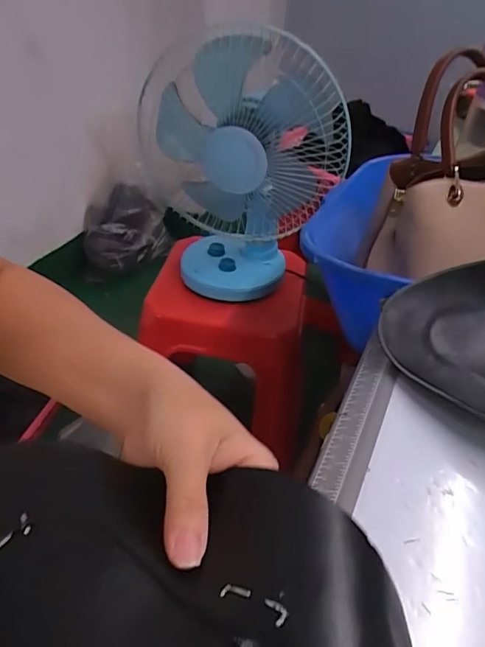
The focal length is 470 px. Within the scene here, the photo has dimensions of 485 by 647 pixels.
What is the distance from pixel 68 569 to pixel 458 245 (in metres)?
0.588

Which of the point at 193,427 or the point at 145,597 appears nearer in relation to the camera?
the point at 145,597

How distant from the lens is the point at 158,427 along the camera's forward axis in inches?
8.94

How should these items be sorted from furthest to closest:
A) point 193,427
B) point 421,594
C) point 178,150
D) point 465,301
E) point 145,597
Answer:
1. point 178,150
2. point 465,301
3. point 421,594
4. point 193,427
5. point 145,597

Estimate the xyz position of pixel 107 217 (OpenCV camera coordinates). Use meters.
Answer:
(-0.483, -0.380, 1.705)

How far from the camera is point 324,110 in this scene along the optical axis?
64.9 cm

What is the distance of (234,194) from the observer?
75.7 centimetres

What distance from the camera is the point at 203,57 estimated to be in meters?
0.697

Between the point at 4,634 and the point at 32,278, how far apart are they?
0.249 m

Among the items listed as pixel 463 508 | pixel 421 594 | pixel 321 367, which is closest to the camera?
pixel 421 594

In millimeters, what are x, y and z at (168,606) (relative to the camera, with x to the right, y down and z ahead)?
(-29, 110, 184)

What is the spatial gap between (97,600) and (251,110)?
69.9 centimetres

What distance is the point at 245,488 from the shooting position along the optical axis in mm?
218

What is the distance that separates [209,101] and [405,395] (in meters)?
0.565

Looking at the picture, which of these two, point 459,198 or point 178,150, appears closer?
point 459,198

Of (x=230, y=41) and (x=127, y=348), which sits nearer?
(x=127, y=348)

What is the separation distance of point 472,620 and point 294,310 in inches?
25.93

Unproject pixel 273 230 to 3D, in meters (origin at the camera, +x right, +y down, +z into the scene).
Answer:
(0.053, -0.159, 0.809)

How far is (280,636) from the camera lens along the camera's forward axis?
0.160 meters

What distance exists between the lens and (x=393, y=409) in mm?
373

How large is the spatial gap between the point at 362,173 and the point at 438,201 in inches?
8.89

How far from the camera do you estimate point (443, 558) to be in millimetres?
292

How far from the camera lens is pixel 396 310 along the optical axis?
43.9 centimetres
